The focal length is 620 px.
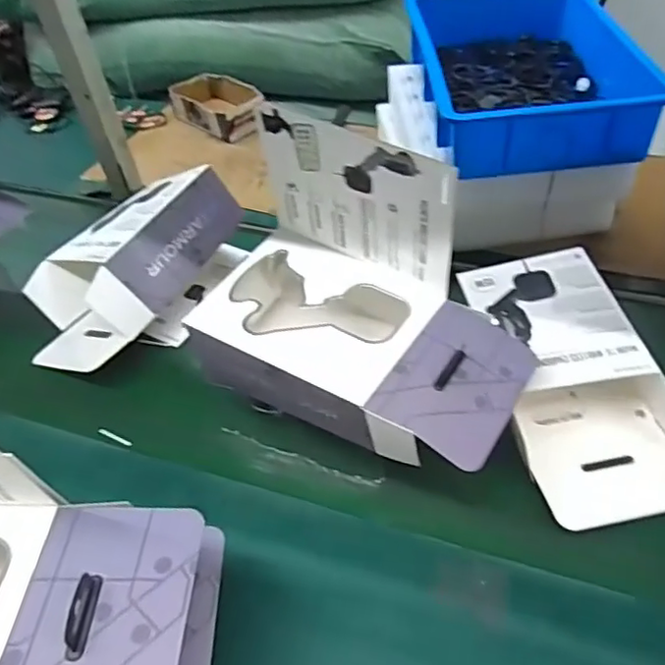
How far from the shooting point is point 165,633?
0.384 meters

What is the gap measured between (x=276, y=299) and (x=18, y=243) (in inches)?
18.09

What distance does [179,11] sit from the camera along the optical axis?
1.855 m

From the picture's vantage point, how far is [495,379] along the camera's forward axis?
1.714 feet

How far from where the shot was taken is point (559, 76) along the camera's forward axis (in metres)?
0.904

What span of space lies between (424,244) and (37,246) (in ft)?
2.108

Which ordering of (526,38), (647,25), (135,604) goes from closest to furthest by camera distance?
(135,604), (526,38), (647,25)

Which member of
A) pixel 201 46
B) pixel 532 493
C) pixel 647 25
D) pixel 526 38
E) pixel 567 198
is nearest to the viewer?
pixel 532 493

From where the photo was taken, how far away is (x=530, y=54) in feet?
3.159

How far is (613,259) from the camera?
0.861 metres

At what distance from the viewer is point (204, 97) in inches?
49.77

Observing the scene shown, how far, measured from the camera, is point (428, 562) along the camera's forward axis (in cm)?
57.3

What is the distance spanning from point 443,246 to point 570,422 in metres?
0.257

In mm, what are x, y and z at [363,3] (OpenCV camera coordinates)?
(91, -927, 1735)

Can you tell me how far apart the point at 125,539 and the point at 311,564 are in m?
0.225

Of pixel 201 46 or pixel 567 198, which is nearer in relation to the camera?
pixel 567 198

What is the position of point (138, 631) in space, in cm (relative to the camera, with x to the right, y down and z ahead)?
(-11.8, 18.2, 38.4)

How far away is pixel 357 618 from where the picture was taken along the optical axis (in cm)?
56.4

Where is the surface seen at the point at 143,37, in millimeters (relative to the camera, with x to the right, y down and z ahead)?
(-620, -977, 2092)

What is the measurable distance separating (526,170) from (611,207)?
18.1 centimetres

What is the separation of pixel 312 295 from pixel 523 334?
22.1 centimetres

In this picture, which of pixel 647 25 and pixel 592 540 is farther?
pixel 647 25

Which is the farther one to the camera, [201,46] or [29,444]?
[201,46]
